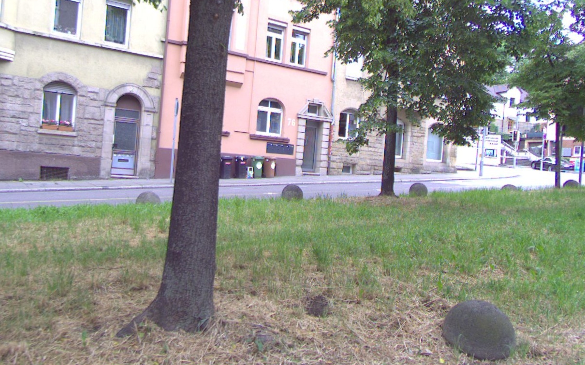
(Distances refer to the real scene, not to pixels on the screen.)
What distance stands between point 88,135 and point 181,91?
15.1 m

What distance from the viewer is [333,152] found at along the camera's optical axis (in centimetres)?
2405

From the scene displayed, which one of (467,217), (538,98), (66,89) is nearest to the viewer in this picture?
(467,217)

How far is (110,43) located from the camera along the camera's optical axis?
16.8 metres

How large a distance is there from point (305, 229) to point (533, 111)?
12.1 meters

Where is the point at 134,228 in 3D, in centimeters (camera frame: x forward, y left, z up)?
(608, 208, -59)

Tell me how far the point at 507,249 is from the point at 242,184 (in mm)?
10871

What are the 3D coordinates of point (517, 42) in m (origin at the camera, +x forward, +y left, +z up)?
(9.93, -4.42, 2.70)

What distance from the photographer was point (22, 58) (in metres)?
15.2

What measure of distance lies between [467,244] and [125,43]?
1508 centimetres

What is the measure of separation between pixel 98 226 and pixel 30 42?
40.5ft

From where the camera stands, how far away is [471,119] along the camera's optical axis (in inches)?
454

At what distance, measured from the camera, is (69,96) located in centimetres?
1672

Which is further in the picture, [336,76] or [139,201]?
[336,76]

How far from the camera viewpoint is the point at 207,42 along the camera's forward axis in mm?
3202

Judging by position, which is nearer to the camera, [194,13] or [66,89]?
[194,13]

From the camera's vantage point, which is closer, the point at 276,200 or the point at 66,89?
the point at 276,200

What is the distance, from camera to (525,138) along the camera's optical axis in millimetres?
68654

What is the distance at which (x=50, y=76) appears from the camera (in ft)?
51.9

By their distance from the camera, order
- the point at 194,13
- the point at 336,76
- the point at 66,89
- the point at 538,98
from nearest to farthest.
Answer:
1. the point at 194,13
2. the point at 538,98
3. the point at 66,89
4. the point at 336,76

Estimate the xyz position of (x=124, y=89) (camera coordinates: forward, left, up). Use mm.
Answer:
(17346, 6380, 3414)

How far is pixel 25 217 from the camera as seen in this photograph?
6373 millimetres

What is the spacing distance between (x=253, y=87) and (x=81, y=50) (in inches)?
295
